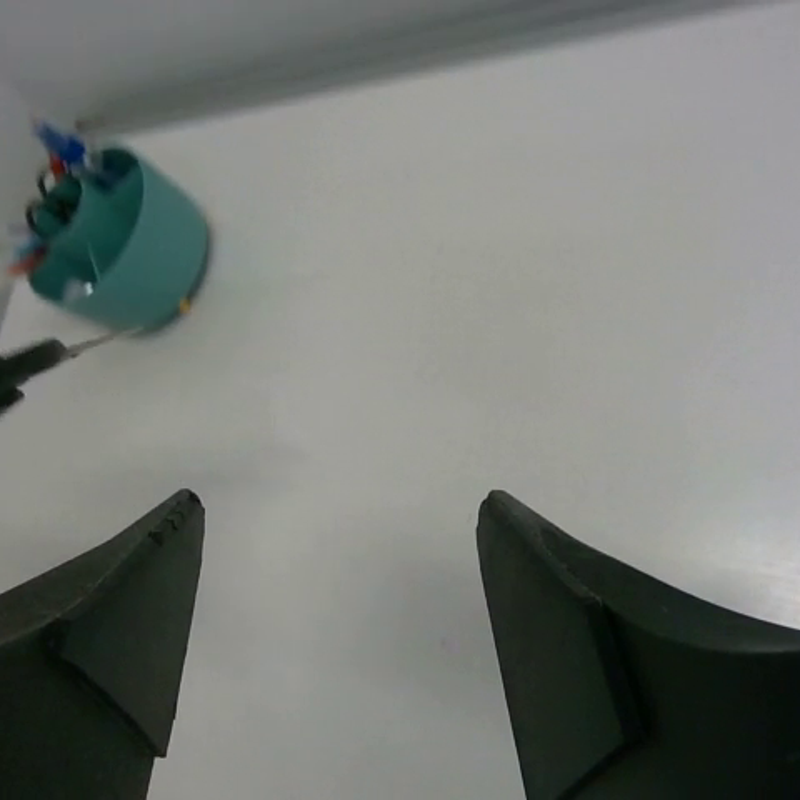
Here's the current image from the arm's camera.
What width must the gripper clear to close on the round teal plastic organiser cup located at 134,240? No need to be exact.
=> roughly 11 cm
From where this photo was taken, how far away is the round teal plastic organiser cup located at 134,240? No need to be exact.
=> Close to 51 cm.
